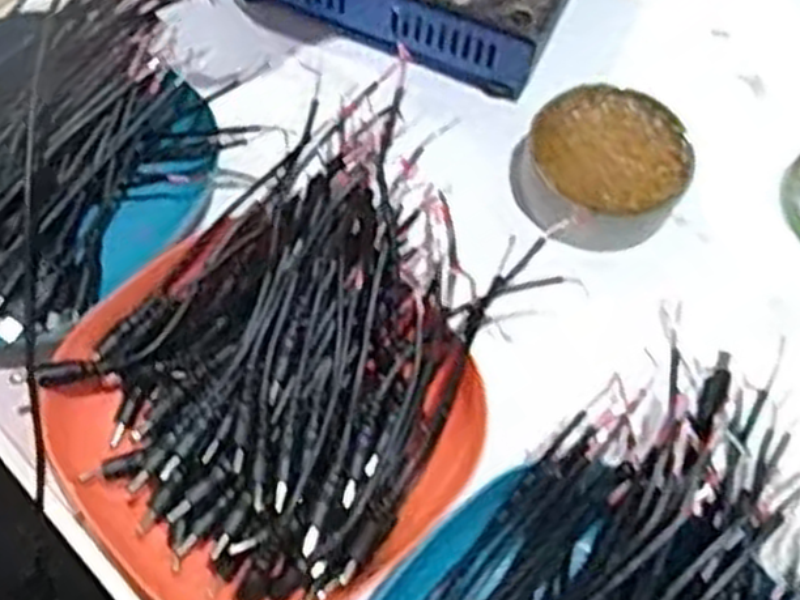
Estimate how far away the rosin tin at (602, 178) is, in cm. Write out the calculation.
Edge pixels: (510, 168), (695, 168)
Physical size ~ 7.5 cm
Apparent size = 695 - 510 = 185 px
Focal length ~ 1020 px
Depth = focal length * physical size / apparent size = 1020 * 7.5 / 185 = 41.4 cm
